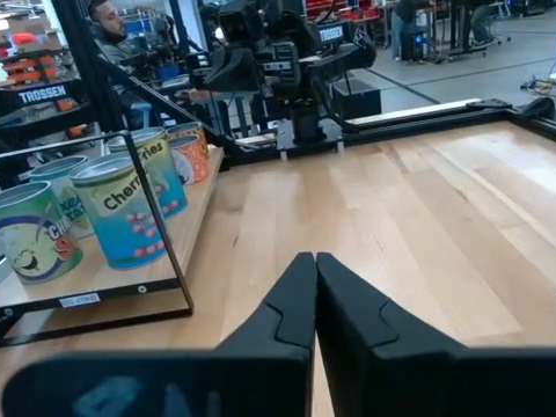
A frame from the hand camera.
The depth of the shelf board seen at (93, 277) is 37 cm.
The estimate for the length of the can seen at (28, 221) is 10 cm.
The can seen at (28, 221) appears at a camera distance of 35 cm.
